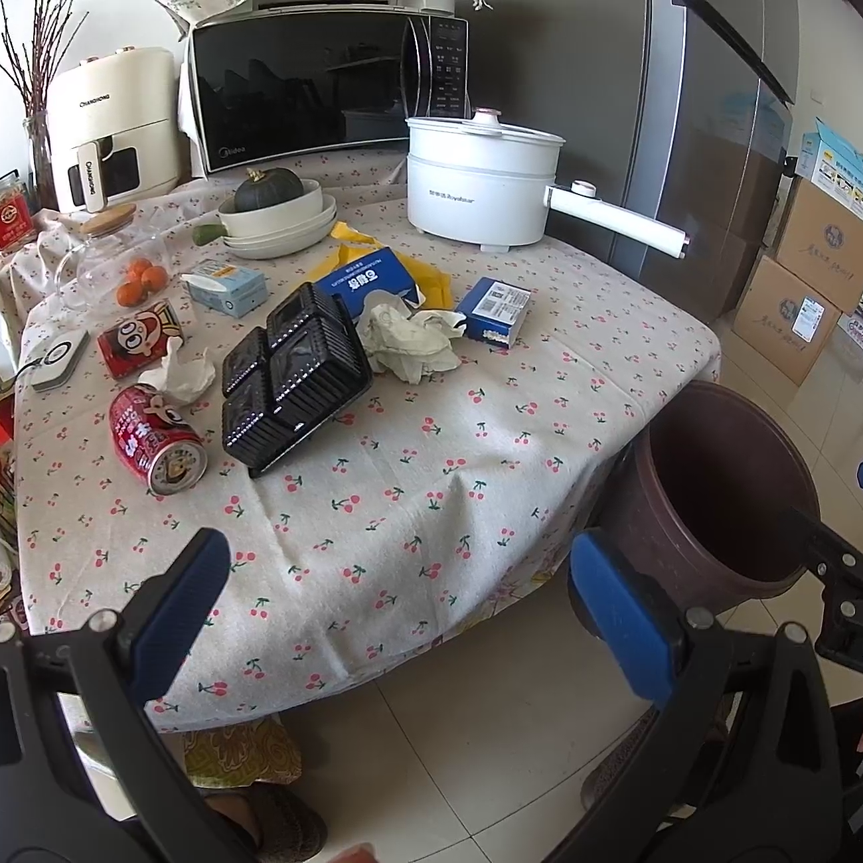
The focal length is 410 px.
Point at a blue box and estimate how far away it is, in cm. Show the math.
Position in the image: (496, 307)
Edge pixels: (460, 301), (523, 321)
Size in the image = √((523 - 460)² + (321 - 301)²) = 66 px
True size ≈ 6.2 cm
Distance from the camera = focal length × true size / size in the image = 410 × 6.2 / 66 = 38.5 cm
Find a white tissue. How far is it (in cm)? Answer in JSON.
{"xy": [182, 382], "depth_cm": 31.4}
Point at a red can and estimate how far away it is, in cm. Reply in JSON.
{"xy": [156, 445], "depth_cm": 22.9}
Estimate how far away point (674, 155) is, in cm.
42.9
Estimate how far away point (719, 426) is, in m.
0.39
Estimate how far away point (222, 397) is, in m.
0.33
